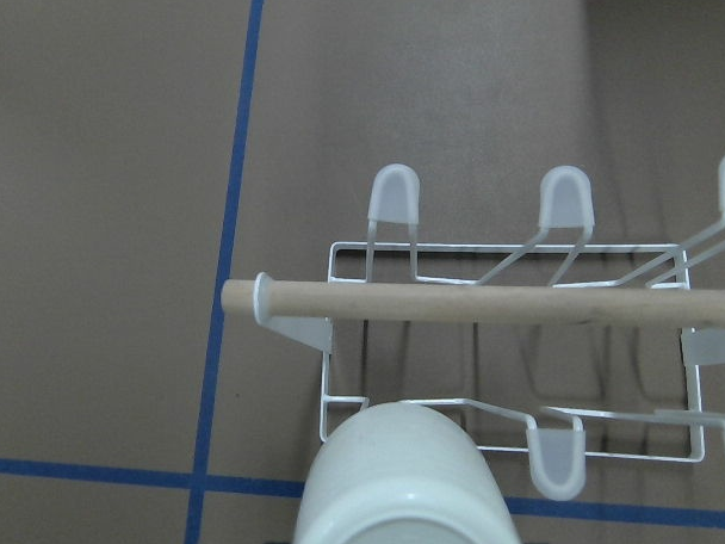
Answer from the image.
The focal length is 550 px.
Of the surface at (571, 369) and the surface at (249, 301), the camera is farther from the surface at (571, 369).
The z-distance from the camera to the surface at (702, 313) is 185 mm.
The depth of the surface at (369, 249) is 357 mm.
